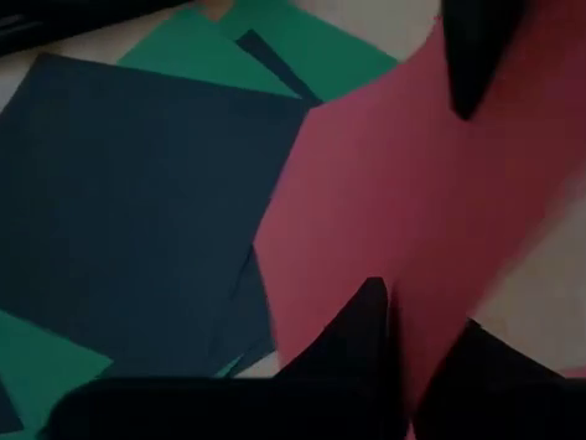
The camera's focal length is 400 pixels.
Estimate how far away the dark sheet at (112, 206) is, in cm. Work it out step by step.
Physical size ≈ 23.4 cm
Edges: (73, 340), (152, 73)
Apparent size = √((152 - 73)² + (340 - 73)²) = 278 px
Depth = focal length × physical size / apparent size = 400 × 23.4 / 278 = 33.7 cm
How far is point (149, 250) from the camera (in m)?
0.304
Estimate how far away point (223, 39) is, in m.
0.359
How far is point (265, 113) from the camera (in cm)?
32.4
